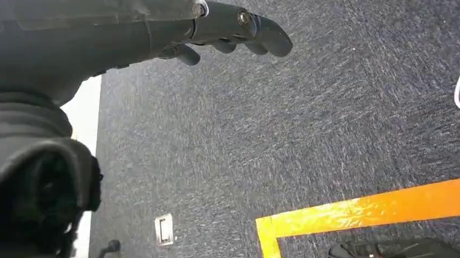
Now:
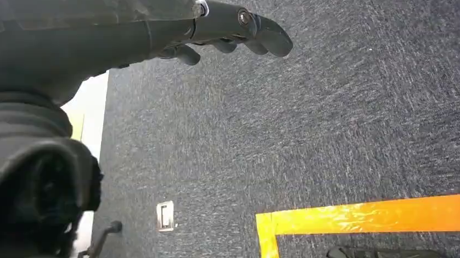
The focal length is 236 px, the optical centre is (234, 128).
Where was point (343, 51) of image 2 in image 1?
[329, 52]
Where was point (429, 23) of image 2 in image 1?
[405, 21]
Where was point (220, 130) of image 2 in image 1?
[215, 138]
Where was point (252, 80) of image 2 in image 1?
[243, 87]
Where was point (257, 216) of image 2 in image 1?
[257, 220]
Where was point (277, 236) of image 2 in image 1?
[278, 239]
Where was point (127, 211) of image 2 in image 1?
[125, 228]
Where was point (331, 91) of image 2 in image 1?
[320, 91]
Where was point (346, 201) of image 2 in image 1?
[343, 197]
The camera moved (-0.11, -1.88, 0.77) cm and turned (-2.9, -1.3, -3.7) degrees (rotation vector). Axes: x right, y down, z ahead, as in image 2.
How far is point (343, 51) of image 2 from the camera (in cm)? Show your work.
In image 1: (329, 52)
Lens distortion: small
With the camera's turn undone = (329, 52) rotated by (2.9, 1.3, 3.7) degrees = (342, 44)
Disparity in y = 44 − 51 = -7 px, too small to triangulate
Estimated depth ≈ 61.3 cm
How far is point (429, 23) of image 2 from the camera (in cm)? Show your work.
In image 1: (405, 21)
Lens distortion: small
With the camera's turn undone = (405, 21) rotated by (2.9, 1.3, 3.7) degrees = (425, 16)
Disparity in y = 16 − 23 = -7 px, too small to triangulate
Estimated depth ≈ 49.7 cm
